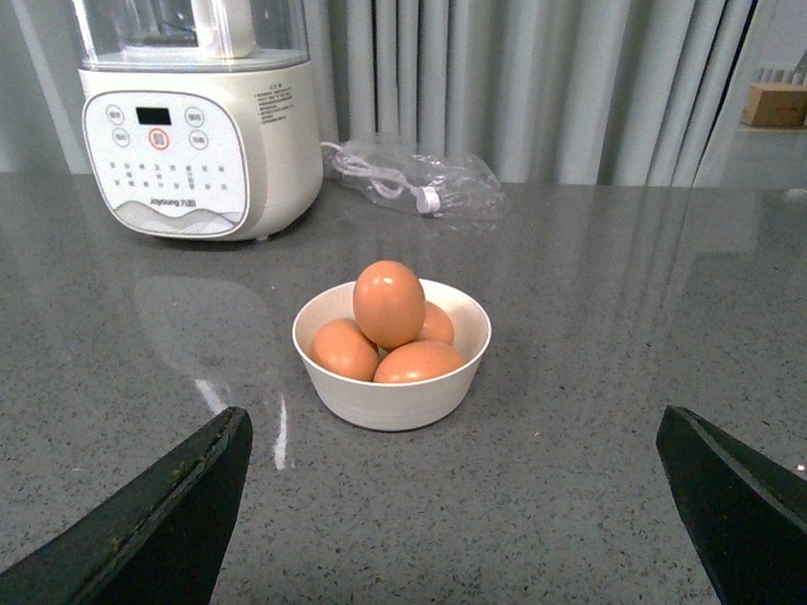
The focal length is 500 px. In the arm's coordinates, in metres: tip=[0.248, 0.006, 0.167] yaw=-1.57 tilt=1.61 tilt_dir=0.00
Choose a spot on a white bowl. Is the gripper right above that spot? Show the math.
White bowl: at (392, 390)
Spot straight below the gripper: below the image
Offset right in the image ~ -0.016 m
Offset up in the image ~ 0.131 m
Image right, in the arm's axes = (cos(yaw), sin(yaw)) = (cos(-1.57), sin(-1.57)) = (0.001, -1.000)
Image up, in the arm's axes = (-sin(yaw), cos(yaw)) = (1.000, 0.001)
Move = offset right * image right + offset up * image up = -0.016 * (0.001, -1.000) + 0.131 * (1.000, 0.001) = (0.131, 0.016) m
Target = tip + move = (0.248, 0.006) + (0.131, 0.016) = (0.379, 0.022) m
Distance to move = sqrt(0.131**2 + 0.016**2) = 0.132 m
Lined up (within 0.02 m)? 0.132 >= 0.02, so no
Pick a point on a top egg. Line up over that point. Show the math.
Top egg: at (390, 303)
Spot straight below the gripper: below the image
Offset right in the image ~ -0.017 m
Offset up in the image ~ 0.169 m
Image right, in the arm's axes = (cos(yaw), sin(yaw)) = (cos(-1.57), sin(-1.57)) = (0.001, -1.000)
Image up, in the arm's axes = (-sin(yaw), cos(yaw)) = (1.000, 0.001)
Move = offset right * image right + offset up * image up = -0.017 * (0.001, -1.000) + 0.169 * (1.000, 0.001) = (0.169, 0.017) m
Target = tip + move = (0.248, 0.006) + (0.169, 0.017) = (0.417, 0.023) m
Distance to move = sqrt(0.169**2 + 0.017**2) = 0.170 m
Lined up before the move (within 0.02 m)? 0.170 >= 0.02, so no
